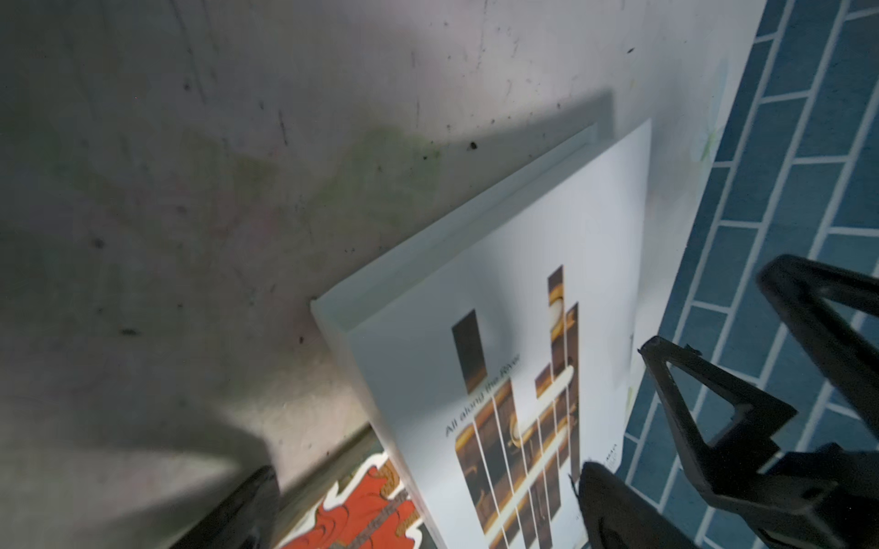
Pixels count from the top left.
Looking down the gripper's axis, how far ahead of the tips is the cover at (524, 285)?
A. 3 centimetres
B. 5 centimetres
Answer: A
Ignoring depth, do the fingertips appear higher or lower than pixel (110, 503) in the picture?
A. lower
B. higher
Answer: B
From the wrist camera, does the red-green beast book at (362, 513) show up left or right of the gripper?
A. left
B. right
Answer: A
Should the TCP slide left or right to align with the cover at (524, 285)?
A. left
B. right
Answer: B
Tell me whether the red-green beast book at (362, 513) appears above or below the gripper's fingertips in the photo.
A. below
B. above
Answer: A
